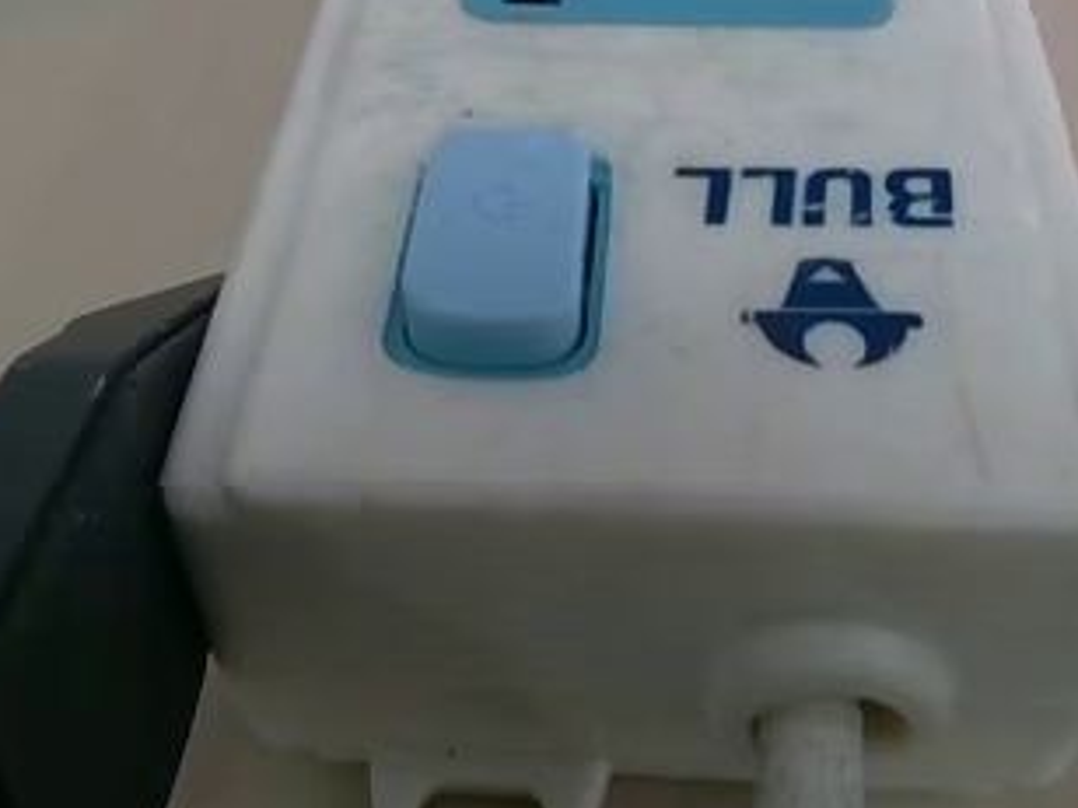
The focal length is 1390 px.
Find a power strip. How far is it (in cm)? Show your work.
Position in the image: (673, 134)
Edges: (225, 290), (1049, 67)
Span in pixels = √((1049 − 225)² + (290 − 67)²) = 854 px
True span ≈ 5.7 cm
Depth = focal length × true span / span in pixels = 1390 × 5.7 / 854 = 9.3 cm
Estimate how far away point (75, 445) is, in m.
0.07
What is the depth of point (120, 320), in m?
0.09
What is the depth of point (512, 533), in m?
0.07
